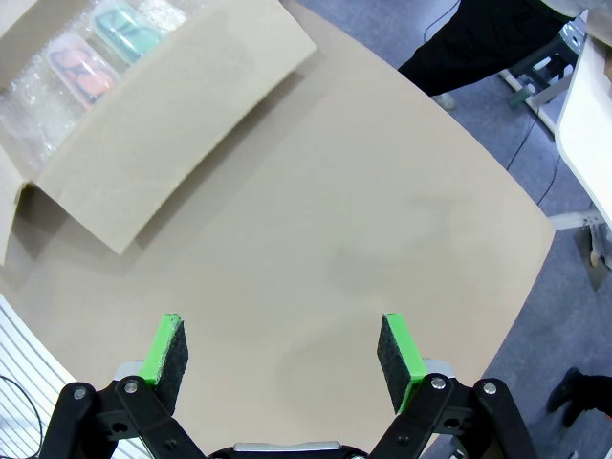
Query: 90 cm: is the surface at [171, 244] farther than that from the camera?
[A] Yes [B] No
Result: [B]
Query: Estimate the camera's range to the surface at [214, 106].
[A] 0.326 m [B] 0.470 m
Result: [A]
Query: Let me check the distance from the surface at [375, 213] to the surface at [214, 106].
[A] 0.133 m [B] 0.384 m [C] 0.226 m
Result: [C]
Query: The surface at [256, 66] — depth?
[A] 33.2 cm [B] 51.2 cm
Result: [A]
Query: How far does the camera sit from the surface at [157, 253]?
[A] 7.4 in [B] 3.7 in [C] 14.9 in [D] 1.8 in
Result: [C]
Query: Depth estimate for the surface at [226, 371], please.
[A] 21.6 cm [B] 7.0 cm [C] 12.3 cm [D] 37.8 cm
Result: [D]
